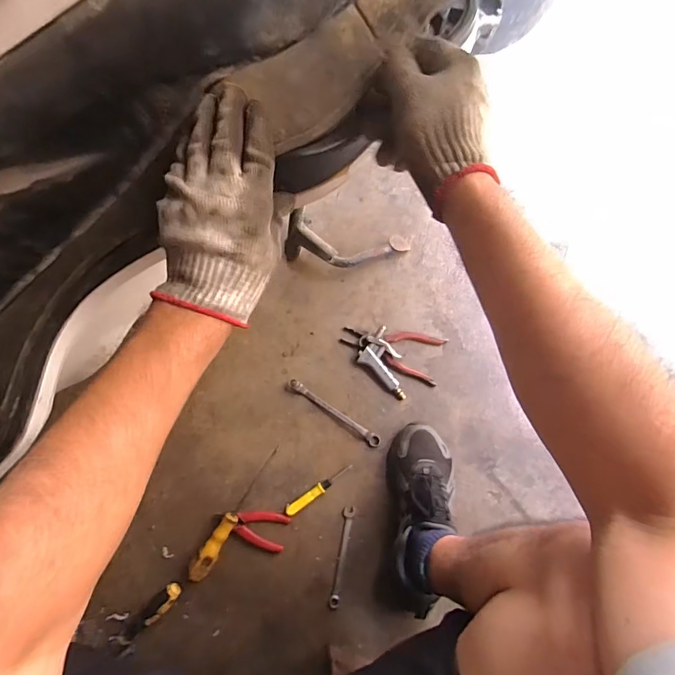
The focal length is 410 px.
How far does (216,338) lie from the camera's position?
0.32 meters

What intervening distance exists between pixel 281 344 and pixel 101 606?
1.762 feet

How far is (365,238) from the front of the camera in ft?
2.72

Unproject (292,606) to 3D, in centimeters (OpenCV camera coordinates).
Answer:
(-7.4, 45.2, 67.8)

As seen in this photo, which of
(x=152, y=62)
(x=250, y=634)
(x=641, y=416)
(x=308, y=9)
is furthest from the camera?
(x=250, y=634)

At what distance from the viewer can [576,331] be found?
237mm

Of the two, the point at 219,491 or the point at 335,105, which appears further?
the point at 219,491

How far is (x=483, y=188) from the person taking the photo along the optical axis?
265 mm

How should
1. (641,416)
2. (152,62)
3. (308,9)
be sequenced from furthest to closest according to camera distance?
1. (308,9)
2. (152,62)
3. (641,416)

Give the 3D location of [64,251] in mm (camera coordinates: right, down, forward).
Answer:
(-265, -83, 418)

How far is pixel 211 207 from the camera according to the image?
0.965 ft

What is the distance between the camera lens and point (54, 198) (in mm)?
372

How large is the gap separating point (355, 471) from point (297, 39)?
61.4cm

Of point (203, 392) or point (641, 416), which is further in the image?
point (203, 392)

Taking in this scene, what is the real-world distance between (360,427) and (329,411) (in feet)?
0.21

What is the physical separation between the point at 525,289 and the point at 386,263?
1.870 feet

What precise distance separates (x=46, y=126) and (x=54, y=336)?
211mm

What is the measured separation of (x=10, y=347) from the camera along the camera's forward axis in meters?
0.43

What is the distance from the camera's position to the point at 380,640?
671mm

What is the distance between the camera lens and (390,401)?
0.75m

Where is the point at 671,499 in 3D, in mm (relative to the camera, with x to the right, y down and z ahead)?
(177, 86, 204)

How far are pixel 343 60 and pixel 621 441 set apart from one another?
1.116 feet

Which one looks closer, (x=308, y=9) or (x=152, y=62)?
(x=152, y=62)
